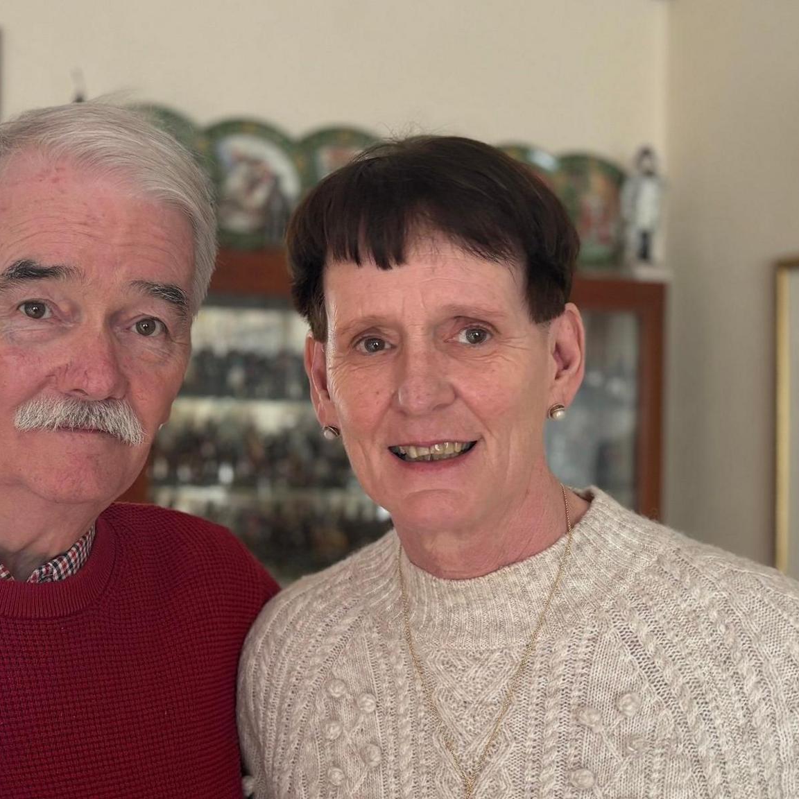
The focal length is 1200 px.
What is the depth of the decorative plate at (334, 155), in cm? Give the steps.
Endpoints: (306, 183), (377, 137)
True size ≈ 25.5 cm
Size in the image = √((377 - 306)² + (183 - 137)²) = 85 px
Depth = focal length × true size / size in the image = 1200 × 25.5 / 85 = 360.0 cm
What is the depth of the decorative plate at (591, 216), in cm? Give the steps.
Endpoints: (590, 153), (590, 267)
True size ≈ 36.6 cm
Size in the image = 267 - 153 = 114 px
Depth = focal length × true size / size in the image = 1200 × 36.6 / 114 = 385.3 cm
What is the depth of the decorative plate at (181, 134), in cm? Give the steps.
Endpoints: (137, 104), (212, 172)
True size ≈ 28.8 cm
Size in the image = √((212 - 137)² + (172 - 104)²) = 101 px
Depth = focal length × true size / size in the image = 1200 × 28.8 / 101 = 342.2 cm
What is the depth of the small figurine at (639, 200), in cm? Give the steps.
Endpoints: (642, 146), (642, 269)
True size ≈ 39.0 cm
Size in the image = 269 - 146 = 123 px
Depth = focal length × true size / size in the image = 1200 × 39.0 / 123 = 380.5 cm
